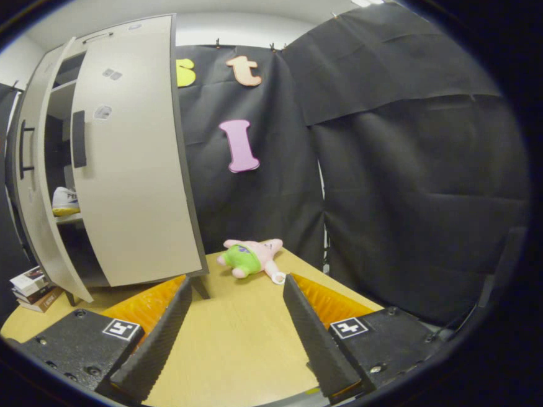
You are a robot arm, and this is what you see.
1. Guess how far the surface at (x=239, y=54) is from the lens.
91.4 centimetres.
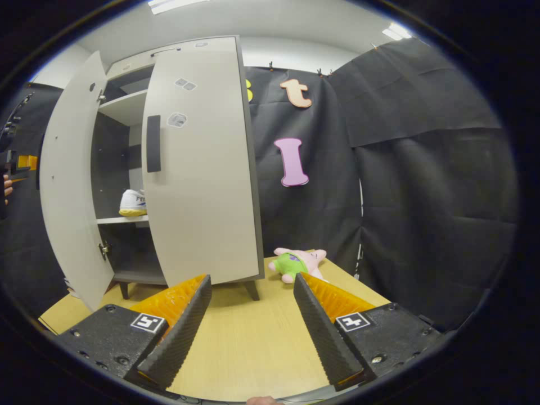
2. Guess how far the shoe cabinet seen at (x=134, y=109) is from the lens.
43.3 centimetres.
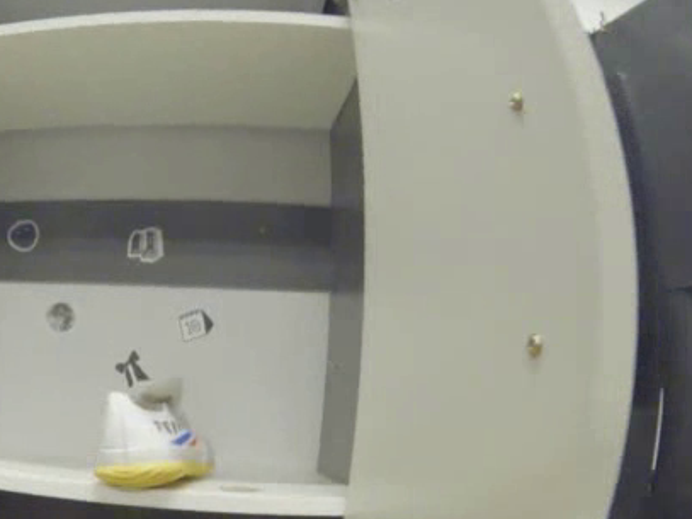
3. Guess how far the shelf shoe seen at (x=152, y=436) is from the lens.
34.3 centimetres.
